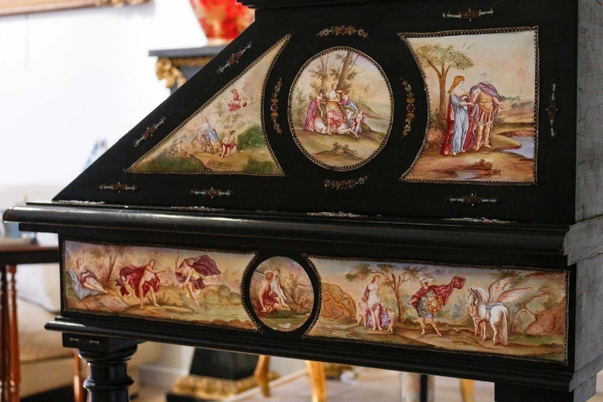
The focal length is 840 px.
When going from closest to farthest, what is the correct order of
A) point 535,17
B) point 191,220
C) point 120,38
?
1. point 535,17
2. point 191,220
3. point 120,38

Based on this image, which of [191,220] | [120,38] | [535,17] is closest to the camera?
[535,17]

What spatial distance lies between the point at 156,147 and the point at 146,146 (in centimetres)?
3

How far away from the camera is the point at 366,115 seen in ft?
6.58

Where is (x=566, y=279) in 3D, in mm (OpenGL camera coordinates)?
(563, -167, -1781)

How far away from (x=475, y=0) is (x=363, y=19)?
0.28 metres

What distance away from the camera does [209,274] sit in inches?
87.2

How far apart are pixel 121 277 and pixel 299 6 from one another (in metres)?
0.90

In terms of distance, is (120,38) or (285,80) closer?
(285,80)

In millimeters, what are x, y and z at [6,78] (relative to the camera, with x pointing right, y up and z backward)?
(-2052, 856, -5836)

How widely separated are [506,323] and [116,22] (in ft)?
13.1

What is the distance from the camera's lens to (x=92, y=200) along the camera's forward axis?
93.3 inches

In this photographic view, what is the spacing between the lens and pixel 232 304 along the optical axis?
2.20m

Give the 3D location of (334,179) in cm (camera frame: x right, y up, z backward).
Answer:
(8, 5, -204)

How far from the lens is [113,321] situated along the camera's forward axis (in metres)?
2.40

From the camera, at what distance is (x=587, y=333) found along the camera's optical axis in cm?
184

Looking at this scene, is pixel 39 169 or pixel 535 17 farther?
pixel 39 169

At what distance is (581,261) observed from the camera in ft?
5.95

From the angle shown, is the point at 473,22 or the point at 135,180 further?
the point at 135,180

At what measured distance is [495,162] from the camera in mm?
1858

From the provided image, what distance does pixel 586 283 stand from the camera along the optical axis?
183 centimetres

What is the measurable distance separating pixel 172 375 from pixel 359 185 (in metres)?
3.57

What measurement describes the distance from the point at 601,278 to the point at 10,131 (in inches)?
188
